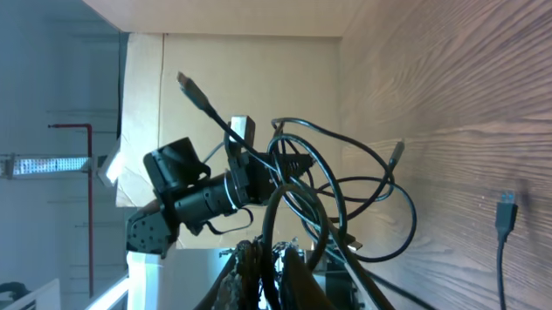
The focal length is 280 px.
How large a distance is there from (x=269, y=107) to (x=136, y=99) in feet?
1.58

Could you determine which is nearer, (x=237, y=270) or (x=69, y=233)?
(x=237, y=270)

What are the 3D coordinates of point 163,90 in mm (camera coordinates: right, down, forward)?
(-406, -232, 1019)

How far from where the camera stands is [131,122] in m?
1.02

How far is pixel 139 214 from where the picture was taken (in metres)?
0.40

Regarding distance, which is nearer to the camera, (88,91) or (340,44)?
(340,44)

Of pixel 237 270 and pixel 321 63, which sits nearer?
pixel 237 270

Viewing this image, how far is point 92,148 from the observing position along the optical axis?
273.6 centimetres

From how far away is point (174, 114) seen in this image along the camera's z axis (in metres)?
1.02

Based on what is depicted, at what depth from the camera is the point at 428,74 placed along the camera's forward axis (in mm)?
411

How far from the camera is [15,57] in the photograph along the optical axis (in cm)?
230.3

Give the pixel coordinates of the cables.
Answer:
(294, 182)

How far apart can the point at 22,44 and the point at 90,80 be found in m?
0.53

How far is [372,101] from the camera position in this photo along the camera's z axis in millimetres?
638

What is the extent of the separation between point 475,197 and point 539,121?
109 millimetres

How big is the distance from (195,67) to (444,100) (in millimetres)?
870

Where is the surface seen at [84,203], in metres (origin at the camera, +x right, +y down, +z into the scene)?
(-1.924, 0.495, 2.815)

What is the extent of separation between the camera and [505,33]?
0.906 feet
